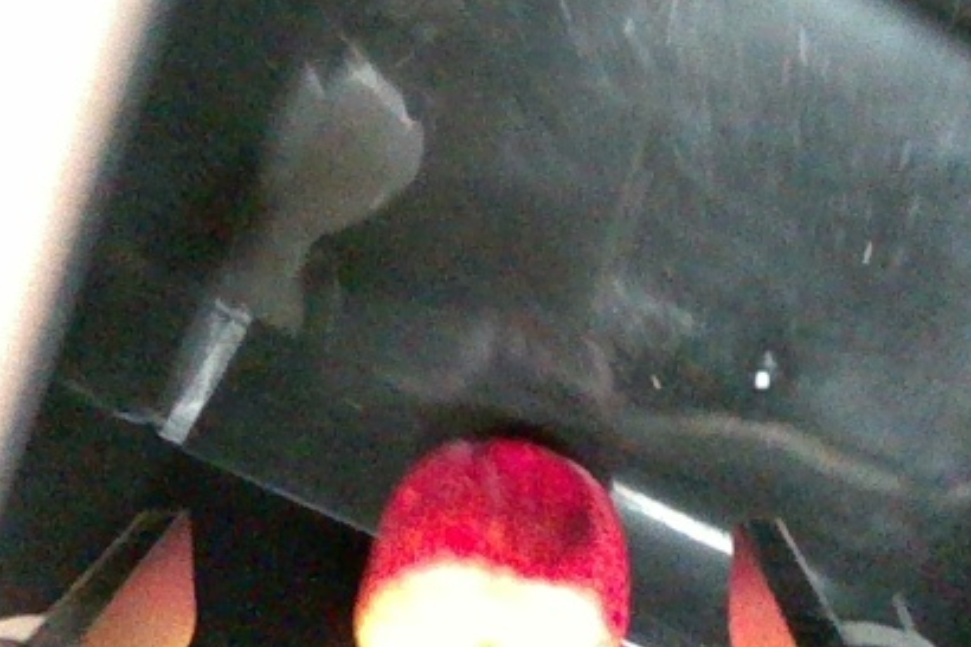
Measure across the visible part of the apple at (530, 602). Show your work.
Physical span: about 6.8 cm
Edges: (371, 559), (627, 629)
Span in the image = sqrt((627 - 371)^2 + (629 - 559)^2) = 265 px
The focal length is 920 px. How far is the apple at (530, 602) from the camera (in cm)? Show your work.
Depth = focal length * physical span / span in the image = 920 * 6.8 / 265 = 23.6 cm
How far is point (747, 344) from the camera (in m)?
0.262
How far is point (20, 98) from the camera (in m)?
0.254
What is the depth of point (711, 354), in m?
0.264
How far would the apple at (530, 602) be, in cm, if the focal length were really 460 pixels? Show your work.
Depth = focal length * physical span / span in the image = 460 * 6.8 / 265 = 11.8 cm
